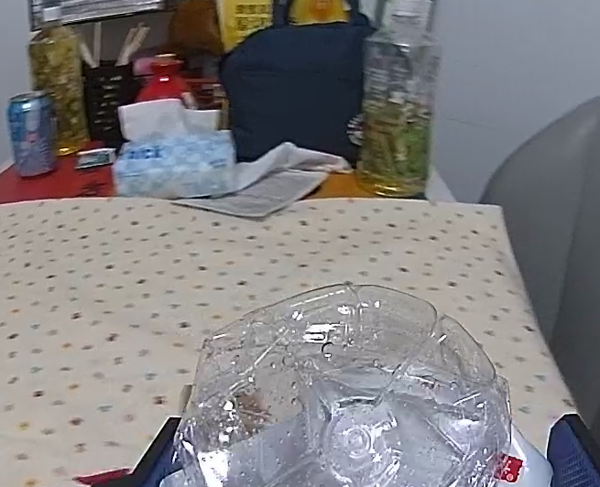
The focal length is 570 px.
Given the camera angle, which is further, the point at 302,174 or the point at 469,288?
the point at 302,174

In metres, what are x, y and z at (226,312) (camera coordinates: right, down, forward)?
(-0.057, 0.053, 0.433)

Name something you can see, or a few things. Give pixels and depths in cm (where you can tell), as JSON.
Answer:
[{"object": "dotted tablecloth", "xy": [50, 277], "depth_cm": 47.4}, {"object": "crumpled clear plastic bottle", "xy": [354, 470]}]

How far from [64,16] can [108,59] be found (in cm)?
11.5

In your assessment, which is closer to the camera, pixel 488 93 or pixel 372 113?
pixel 372 113

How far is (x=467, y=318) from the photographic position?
0.42m

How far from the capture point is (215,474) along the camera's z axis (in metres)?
0.09

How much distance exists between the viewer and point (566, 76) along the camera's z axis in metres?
0.99

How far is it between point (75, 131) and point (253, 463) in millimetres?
848

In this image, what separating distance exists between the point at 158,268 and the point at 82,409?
183 mm

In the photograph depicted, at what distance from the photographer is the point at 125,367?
37.0 centimetres

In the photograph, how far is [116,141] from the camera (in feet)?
2.88

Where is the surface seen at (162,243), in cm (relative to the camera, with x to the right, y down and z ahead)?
(-13.4, -0.1, 54.0)

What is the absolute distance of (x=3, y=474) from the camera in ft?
0.91

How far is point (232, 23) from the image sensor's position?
823 mm

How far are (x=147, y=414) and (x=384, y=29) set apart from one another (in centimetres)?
47.9

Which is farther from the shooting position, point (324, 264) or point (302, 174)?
point (302, 174)

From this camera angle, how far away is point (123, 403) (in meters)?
0.34
